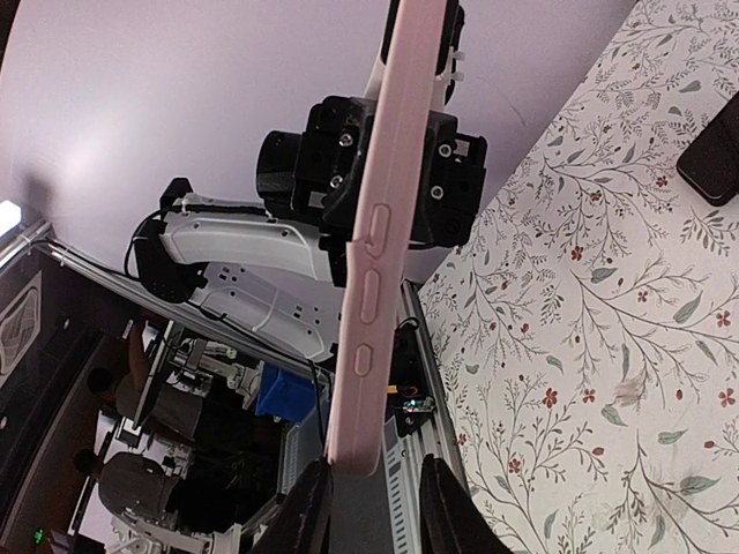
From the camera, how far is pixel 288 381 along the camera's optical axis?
82.8cm

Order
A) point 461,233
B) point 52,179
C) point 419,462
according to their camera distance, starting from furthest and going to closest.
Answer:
point 52,179, point 419,462, point 461,233

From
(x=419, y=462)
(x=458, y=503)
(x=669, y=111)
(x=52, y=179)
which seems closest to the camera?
(x=458, y=503)

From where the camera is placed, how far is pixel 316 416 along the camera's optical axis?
0.84 meters

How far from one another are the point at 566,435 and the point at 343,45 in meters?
0.59

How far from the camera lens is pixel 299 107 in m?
0.58

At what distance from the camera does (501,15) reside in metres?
0.51

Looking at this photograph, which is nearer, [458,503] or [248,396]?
[458,503]

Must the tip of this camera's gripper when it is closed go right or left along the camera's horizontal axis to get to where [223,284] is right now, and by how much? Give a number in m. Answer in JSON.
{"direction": "left", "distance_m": 0.175}

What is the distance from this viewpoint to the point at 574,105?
504 millimetres

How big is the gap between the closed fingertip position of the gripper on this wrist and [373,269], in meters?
0.05

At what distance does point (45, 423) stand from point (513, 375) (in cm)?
451.4

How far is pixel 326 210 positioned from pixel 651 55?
20.21 inches

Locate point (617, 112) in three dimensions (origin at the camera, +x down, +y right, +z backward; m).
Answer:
(-0.212, 0.319, -0.413)

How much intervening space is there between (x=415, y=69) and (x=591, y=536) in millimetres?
343

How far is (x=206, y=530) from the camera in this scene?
2.38m

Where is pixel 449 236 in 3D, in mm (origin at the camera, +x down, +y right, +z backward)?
(-21, 41, -205)

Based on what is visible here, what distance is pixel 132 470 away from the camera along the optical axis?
236.2 centimetres

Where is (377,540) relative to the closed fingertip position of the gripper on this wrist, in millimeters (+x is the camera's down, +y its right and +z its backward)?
(313, 6, -365)

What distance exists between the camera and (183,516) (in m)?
2.33

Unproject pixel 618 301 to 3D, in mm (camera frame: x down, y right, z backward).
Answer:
(25, 235, -325)

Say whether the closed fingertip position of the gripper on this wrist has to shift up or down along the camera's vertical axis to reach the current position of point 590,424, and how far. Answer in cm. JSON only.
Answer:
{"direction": "down", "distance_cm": 7.9}

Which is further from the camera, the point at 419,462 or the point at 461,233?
the point at 419,462

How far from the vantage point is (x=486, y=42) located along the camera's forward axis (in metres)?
0.54

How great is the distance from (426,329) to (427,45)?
0.56 m

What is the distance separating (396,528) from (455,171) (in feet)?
1.49

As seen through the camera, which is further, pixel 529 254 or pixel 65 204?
pixel 65 204
